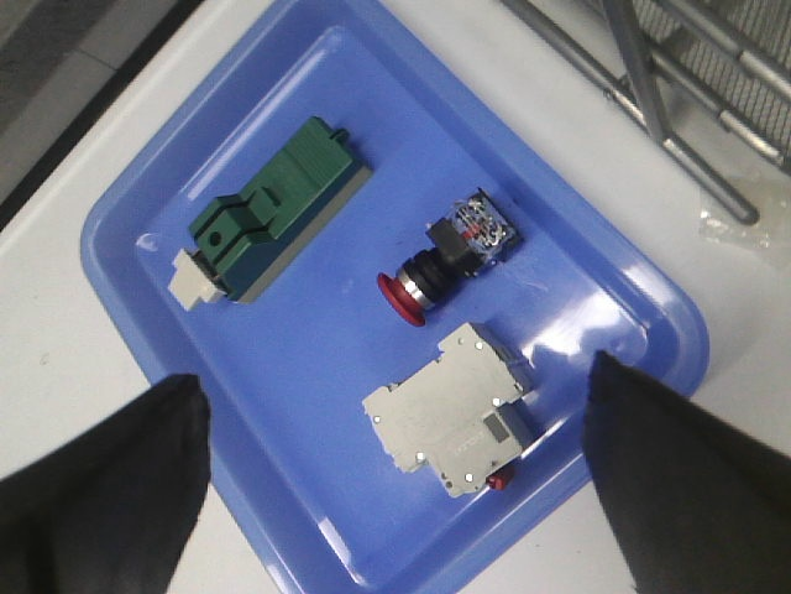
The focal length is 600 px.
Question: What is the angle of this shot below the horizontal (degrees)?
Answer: 68

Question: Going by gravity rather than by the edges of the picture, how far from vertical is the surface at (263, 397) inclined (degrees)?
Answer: 89

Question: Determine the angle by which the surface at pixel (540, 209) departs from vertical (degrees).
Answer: 23

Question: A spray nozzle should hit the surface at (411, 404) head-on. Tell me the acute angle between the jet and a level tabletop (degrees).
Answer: 90

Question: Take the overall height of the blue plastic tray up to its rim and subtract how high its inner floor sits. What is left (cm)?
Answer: 3.0

